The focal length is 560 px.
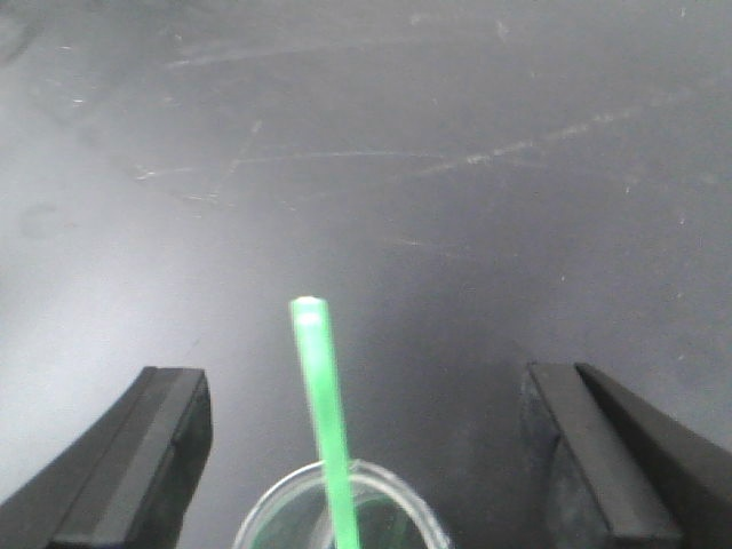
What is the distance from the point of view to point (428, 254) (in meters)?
0.208

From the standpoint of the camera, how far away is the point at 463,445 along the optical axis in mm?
178

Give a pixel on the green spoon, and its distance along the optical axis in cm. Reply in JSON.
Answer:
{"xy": [326, 423], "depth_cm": 12.9}

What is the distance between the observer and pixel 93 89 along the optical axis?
0.284 meters

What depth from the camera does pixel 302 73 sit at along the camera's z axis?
26.1 centimetres

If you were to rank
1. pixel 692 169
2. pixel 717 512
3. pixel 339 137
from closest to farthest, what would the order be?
pixel 717 512
pixel 692 169
pixel 339 137

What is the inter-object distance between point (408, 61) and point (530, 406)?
186 millimetres

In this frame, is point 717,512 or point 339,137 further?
point 339,137

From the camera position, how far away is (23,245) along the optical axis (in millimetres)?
250

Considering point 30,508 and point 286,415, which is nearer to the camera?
point 30,508

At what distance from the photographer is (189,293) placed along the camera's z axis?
22.2 centimetres

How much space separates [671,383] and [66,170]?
26.0 cm

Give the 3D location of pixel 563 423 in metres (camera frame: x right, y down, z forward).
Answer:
(0.032, 0.027, 0.092)

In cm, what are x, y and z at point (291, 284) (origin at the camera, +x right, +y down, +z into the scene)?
(-2.8, 1.1, 21.5)

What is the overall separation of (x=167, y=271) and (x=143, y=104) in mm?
94

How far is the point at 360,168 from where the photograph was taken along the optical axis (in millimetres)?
231

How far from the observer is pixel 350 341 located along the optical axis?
0.657 ft

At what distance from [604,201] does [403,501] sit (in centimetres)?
12.4
